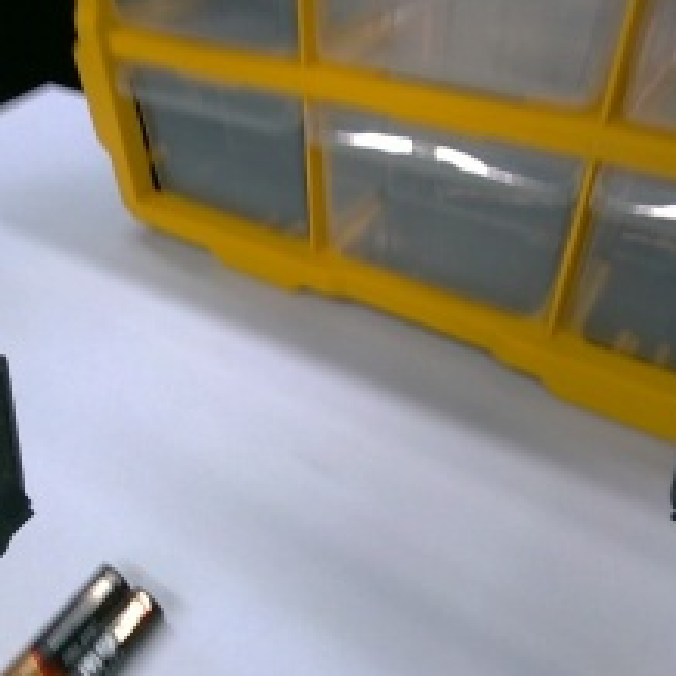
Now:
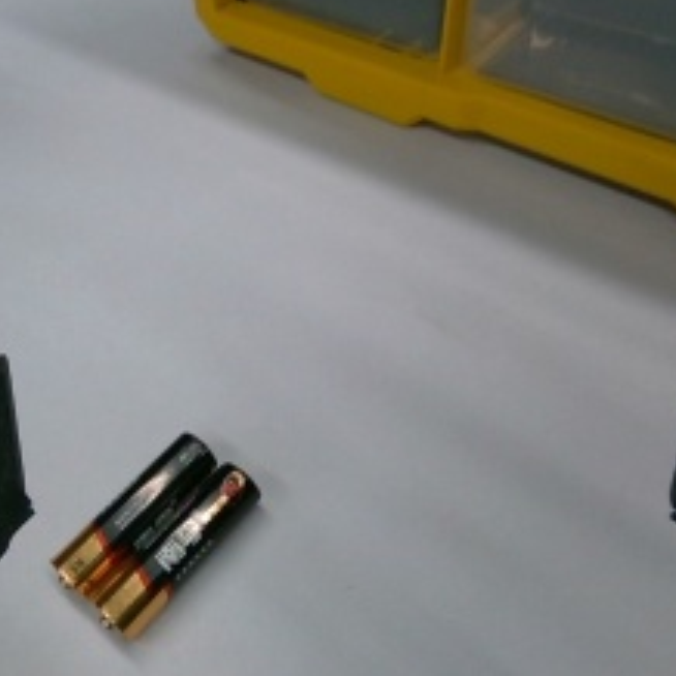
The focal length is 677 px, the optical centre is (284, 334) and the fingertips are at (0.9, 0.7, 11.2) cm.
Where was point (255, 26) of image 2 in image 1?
[170, 213]
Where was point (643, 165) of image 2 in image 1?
[465, 324]
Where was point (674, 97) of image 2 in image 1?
[478, 273]
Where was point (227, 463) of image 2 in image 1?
[138, 587]
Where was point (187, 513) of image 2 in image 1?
[105, 630]
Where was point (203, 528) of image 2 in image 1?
[118, 644]
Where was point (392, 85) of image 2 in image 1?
[277, 260]
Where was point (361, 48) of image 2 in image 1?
[251, 232]
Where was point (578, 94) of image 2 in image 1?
[414, 269]
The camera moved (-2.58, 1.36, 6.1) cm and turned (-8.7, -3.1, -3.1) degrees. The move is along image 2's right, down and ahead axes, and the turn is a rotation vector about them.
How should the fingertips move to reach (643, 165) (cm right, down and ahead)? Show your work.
In image 1: (465, 324)
Lens distortion: small
Corrected for the turn = (465, 324) rotated by (8.7, 3.1, 3.1) degrees = (511, 230)
Disparity in x = 511 - 643 = -132 px
Pixels from centre = 511 - 284 = 227 px
Depth = (focal length * move right - pixels from centre * move ahead) / disparity = (677 * (-2.58) - 227 * 6.1) / (-132) = (-1746.66 - 1384.7) / (-132) = -3131.36 / (-132) = 23.7 cm
Right of the camera = (x - centre x) * depth / focal length = (643 - 284) * 23.7 / 677 = 12.6 cm
Down from the camera = (y - centre y) * depth / focal length = (165 - 334) * 23.7 / 677 = -5.9 cm
From the fingertips = (right, down, depth) - fingertips = (12.6, -5.9, 23.7) - (0.9, 0.7, 11.2) = (11.7, -6.6, 12.5) cm
Between the fingers? no
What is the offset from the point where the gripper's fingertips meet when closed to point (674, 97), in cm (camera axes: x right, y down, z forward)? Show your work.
In image 1: (478, 273)
Lens distortion: small
Corrected for the turn = (478, 273) rotated by (8.7, 3.1, 3.1) degrees = (530, 177)
Disparity in x = 530 - 674 = -144 px
Pixels from centre = 530 - 284 = 246 px
Depth = (focal length * move right - pixels from centre * move ahead) / disparity = (677 * (-2.58) - 246 * 6.1) / (-144) = (-1746.66 - 1500.6) / (-144) = -3247.26 / (-144) = 22.6 cm
Right of the camera: about 13.2 cm
Down from the camera: about -8.0 cm
From the fingertips = (right, down, depth) - fingertips = (13.2, -8.0, 22.6) - (0.9, 0.7, 11.2) = (12.3, -8.7, 11.4) cm
Between the fingers? no
